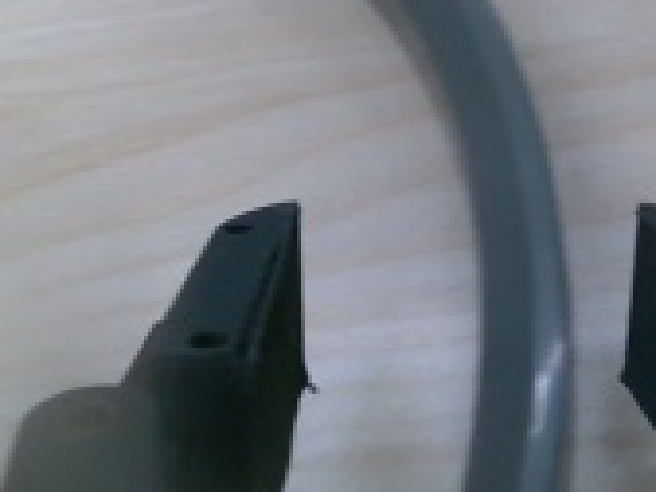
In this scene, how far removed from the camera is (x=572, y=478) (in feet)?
0.407

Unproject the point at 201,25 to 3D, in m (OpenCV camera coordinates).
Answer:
(-0.025, -0.044, 0.170)

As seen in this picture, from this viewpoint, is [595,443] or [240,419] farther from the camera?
[595,443]

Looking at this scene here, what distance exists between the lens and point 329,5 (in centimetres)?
16.5

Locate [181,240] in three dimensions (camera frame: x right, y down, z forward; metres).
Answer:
(-0.026, -0.001, 0.153)

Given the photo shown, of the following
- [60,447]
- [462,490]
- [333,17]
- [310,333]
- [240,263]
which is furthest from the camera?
[333,17]

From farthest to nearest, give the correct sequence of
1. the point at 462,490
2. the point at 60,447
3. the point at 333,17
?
the point at 333,17, the point at 462,490, the point at 60,447

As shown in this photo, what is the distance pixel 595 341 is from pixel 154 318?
7.3cm

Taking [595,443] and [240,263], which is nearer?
[240,263]

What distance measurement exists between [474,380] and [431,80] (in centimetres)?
5.4

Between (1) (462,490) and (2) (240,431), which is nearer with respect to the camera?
(2) (240,431)

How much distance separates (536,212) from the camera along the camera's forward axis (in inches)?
4.79

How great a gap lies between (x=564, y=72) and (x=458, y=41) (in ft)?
0.070

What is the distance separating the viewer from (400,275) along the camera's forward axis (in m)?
0.141

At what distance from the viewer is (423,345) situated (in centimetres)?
13.6

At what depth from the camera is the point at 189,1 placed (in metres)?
0.173

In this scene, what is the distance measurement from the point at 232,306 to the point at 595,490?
0.235 ft

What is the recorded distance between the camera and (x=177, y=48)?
0.169 metres

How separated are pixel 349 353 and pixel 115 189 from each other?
0.055 meters

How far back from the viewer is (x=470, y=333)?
5.30 inches

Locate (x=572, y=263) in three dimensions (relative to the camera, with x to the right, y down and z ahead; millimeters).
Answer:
(40, 3, 136)

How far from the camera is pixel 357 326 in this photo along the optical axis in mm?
140

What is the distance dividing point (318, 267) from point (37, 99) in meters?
0.070
